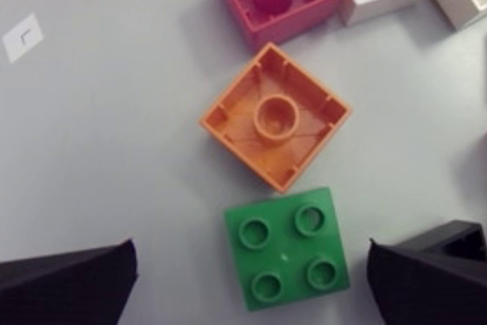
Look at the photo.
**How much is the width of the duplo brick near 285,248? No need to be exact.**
3 cm

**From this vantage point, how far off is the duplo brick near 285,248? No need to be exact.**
11 cm

